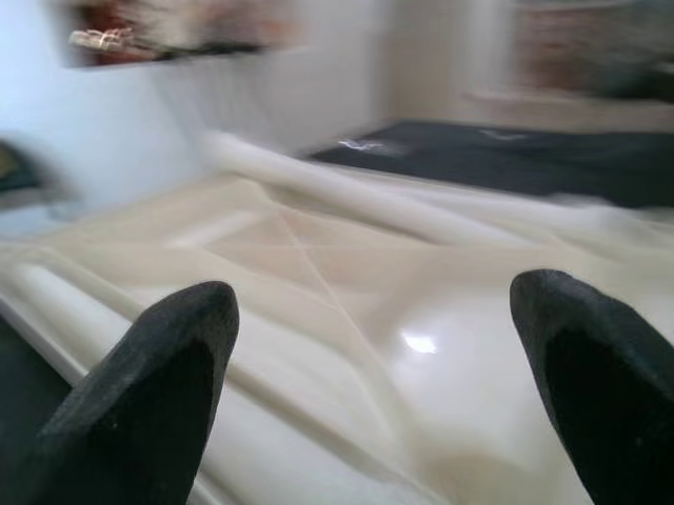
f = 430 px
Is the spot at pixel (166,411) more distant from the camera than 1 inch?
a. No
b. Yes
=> b
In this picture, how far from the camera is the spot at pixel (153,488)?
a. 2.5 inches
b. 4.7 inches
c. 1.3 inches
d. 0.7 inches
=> a
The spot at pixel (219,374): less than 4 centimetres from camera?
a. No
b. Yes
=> a
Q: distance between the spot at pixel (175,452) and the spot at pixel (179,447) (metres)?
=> 0.001 metres
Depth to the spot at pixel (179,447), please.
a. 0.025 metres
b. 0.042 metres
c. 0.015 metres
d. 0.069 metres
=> d
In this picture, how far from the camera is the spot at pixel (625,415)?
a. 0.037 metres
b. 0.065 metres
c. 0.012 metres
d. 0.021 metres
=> b
